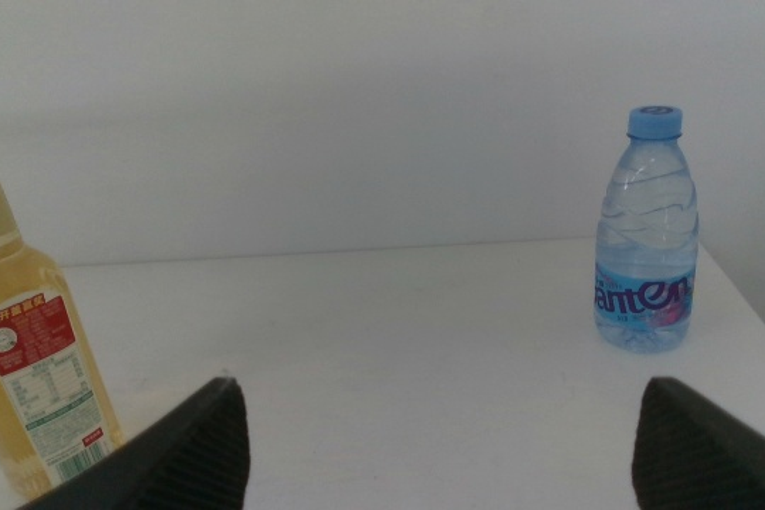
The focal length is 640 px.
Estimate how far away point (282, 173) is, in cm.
61.4
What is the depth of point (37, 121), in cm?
60.6
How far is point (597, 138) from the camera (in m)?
0.582
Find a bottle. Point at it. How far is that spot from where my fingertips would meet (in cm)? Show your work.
Where the fingertips would meet: at (438, 431), depth ≈ 11.9 cm
Bottle: at (649, 218), depth ≈ 41.4 cm
Forward = object depth - fingertip depth = 41.4 - 11.9 = 29.5 cm
Right of the fingertips ≈ 15.4 cm
Down from the fingertips ≈ -5.7 cm
Straight-line distance = √(forward² + right² + down²) = √(29.5² + 15.4² + (-5.7)²) = 33.8 cm
